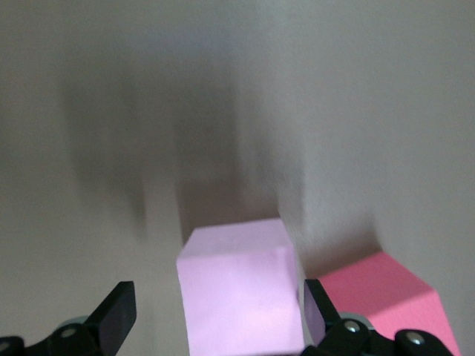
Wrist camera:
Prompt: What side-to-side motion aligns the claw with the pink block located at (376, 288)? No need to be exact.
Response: right: 4 in

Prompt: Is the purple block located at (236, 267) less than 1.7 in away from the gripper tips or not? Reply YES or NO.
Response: YES

